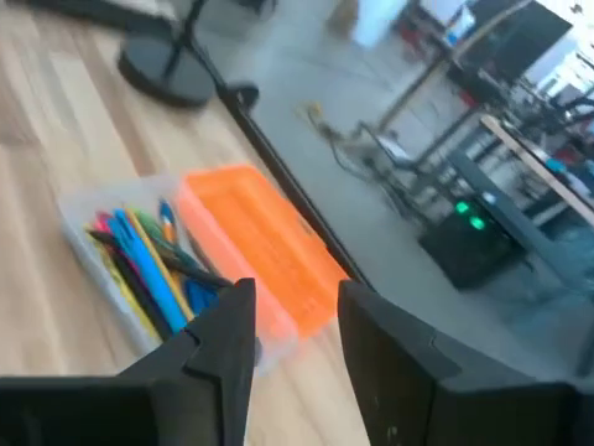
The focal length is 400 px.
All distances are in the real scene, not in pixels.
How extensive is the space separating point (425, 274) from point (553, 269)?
74.7cm

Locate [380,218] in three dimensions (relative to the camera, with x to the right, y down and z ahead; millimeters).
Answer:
(558, -28, 2808)

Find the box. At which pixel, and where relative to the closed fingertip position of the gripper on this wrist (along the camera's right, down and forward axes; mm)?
(141, 315), offset (-123, 53, 198)

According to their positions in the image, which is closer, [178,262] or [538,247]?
[178,262]

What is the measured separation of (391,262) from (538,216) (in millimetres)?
994

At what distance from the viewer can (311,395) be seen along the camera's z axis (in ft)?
1.266

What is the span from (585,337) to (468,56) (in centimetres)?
248.4

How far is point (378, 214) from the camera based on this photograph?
9.269 feet

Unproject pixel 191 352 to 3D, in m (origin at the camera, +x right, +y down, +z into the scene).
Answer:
(-0.017, 0.021, 0.065)

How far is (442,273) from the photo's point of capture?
9.152ft

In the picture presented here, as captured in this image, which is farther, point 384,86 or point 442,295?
point 384,86

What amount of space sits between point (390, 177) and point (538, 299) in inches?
51.67

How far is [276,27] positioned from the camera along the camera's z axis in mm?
4287

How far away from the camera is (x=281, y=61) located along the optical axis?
3.762 m

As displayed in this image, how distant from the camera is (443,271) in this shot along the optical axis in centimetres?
280.1

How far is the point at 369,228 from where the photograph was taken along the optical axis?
2.631 metres

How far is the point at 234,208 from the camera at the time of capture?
50.3 centimetres

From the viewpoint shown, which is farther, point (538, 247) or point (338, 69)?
point (338, 69)
